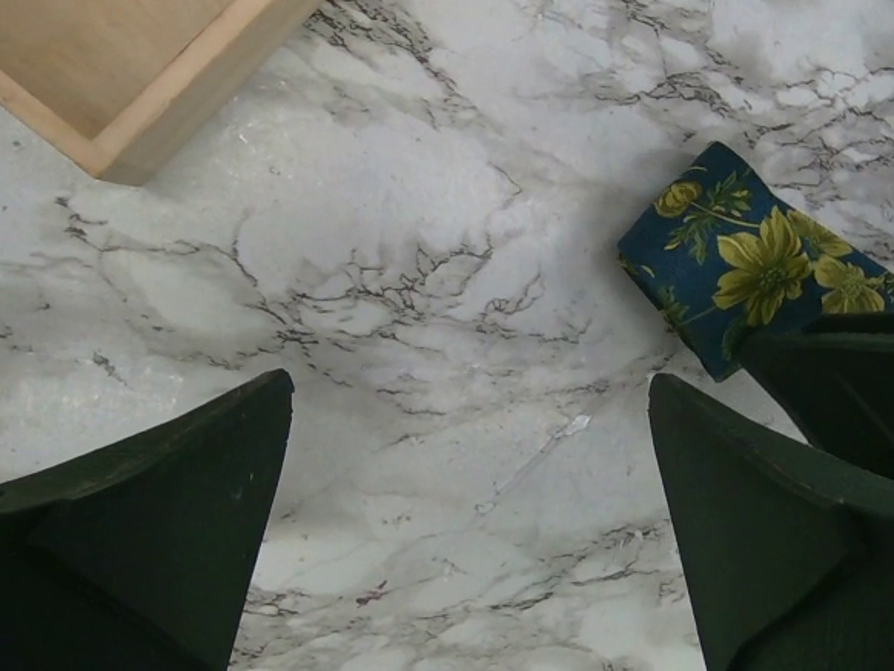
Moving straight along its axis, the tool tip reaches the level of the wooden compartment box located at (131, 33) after 107 millimeters.
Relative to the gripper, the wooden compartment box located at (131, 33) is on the left.
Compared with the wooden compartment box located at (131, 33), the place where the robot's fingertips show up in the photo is lower.
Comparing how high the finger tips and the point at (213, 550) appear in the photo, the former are higher.
